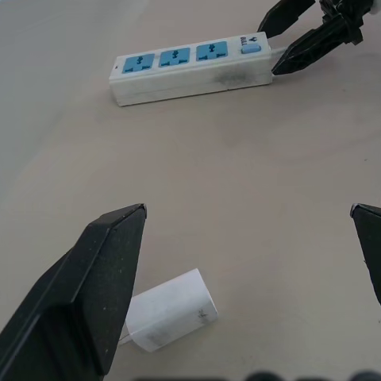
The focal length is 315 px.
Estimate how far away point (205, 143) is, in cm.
29.9
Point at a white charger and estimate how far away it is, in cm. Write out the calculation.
Position in the image: (170, 310)
Edge pixels: (127, 332), (208, 293)
Apparent span = sqrt((208 - 127)^2 + (332 - 293)^2) = 90 px
True span ≈ 4.7 cm
Depth = focal length * true span / apparent span = 315 * 4.7 / 90 = 16.4 cm
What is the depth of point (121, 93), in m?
0.341
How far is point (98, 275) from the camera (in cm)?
6.5
